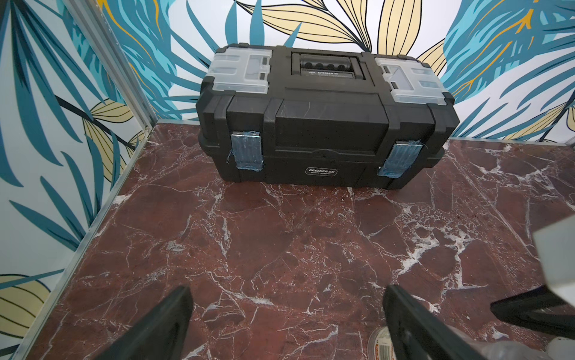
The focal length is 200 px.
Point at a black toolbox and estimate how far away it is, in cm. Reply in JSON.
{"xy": [306, 116], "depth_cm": 28.9}
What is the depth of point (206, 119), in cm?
29.2
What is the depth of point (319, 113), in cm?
29.2
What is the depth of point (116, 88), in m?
0.448
